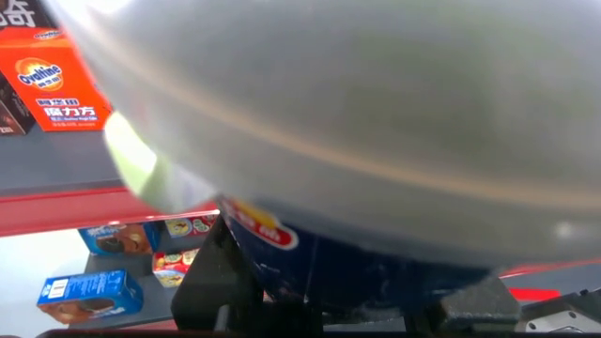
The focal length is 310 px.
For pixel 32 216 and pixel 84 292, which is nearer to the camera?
pixel 32 216

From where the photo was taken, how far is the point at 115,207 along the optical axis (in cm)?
30.0

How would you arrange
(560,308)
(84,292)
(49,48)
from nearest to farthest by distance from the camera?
1. (49,48)
2. (560,308)
3. (84,292)

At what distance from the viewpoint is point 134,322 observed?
22.80 inches

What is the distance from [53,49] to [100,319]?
506 mm

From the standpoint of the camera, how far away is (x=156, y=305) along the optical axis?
1.958ft

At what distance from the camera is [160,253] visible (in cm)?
58.8

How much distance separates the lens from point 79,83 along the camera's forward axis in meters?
0.298

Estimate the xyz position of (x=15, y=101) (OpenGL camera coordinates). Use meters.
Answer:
(-0.284, 0.072, -0.309)

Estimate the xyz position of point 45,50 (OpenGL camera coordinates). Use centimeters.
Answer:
(-22.5, 10.9, -27.2)

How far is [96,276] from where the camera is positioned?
0.541m

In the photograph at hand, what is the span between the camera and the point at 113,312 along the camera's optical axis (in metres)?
0.564

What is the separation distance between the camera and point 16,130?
1.058 ft

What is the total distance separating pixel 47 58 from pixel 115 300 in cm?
42.9

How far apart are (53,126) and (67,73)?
73 millimetres

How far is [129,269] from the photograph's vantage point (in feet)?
2.039

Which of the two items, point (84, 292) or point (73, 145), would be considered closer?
point (73, 145)

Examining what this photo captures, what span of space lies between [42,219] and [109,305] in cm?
33.3

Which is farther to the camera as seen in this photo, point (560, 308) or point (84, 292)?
point (84, 292)

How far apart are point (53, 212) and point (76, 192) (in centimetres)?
2.9

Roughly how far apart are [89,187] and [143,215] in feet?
0.179

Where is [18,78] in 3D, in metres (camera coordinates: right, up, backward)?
(-0.261, 0.088, -0.286)

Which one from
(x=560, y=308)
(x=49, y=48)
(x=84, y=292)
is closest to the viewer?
(x=49, y=48)
